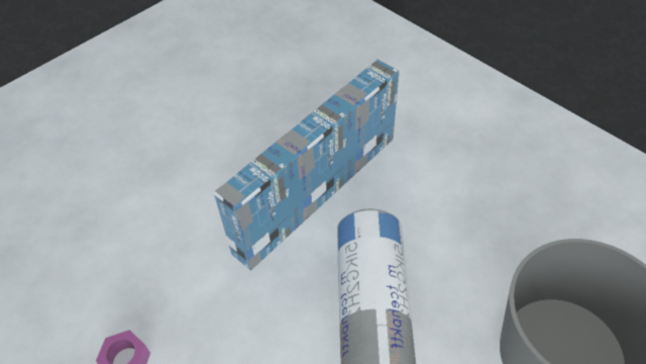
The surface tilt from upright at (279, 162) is 89 degrees.
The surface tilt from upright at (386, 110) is 0 degrees.
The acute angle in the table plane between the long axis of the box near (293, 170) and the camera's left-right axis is 48 degrees.
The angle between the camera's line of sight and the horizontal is 52 degrees.
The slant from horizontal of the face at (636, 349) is 84 degrees.
